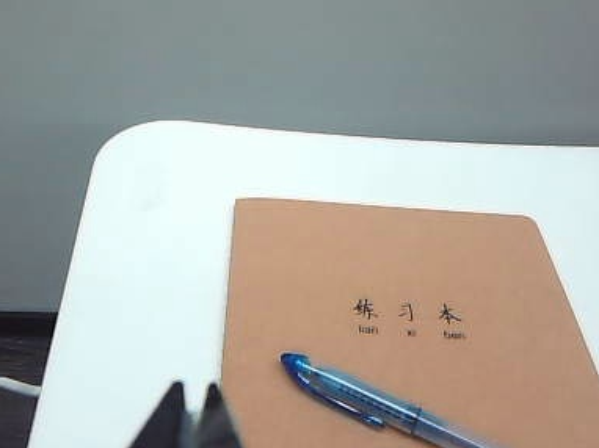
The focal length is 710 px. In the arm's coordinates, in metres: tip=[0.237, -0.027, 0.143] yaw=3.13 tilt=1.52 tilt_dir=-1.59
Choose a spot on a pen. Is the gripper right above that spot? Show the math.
Pen: pixel (336, 389)
Spot straight below the gripper: below the picture
Offset right in the picture ≈ 0.043 m
Offset up in the picture ≈ 0.146 m
Picture right, in the arm's axes = (cos(yaw), sin(yaw)) = (cos(3.13), sin(3.13)) = (-1.000, 0.012)
Picture up, in the arm's axes = (-sin(yaw), cos(yaw)) = (-0.012, -1.000)
Move = offset right × picture right + offset up × picture up = 0.043 × (-1.000, 0.012) + 0.146 × (-0.012, -1.000) = (-0.045, -0.145) m
Target = tip + move = (0.237, -0.027) + (-0.045, -0.145) = (0.192, -0.172) m
Length of the move = √((-0.045)² + (-0.145)²) = 0.152 m
Lined up (within 0.02 m)? 0.152 ≥ 0.02, so no
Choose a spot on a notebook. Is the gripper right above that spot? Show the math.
Notebook: pixel (438, 304)
Spot straight below the gripper: below the picture
Offset right in the picture ≈ 0.102 m
Offset up in the picture ≈ 0.203 m
Picture right, in the arm's axes = (cos(yaw), sin(yaw)) = (cos(3.13), sin(3.13)) = (-1.000, 0.012)
Picture up, in the arm's axes = (-sin(yaw), cos(yaw)) = (-0.012, -1.000)
Move = offset right × picture right + offset up × picture up = 0.102 × (-1.000, 0.012) + 0.203 × (-0.012, -1.000) = (-0.104, -0.202) m
Target = tip + move = (0.237, -0.027) + (-0.104, -0.202) = (0.133, -0.229) m
Length of the move = √((-0.104)² + (-0.202)²) = 0.227 m
Lined up (within 0.02 m)? 0.227 ≥ 0.02, so no
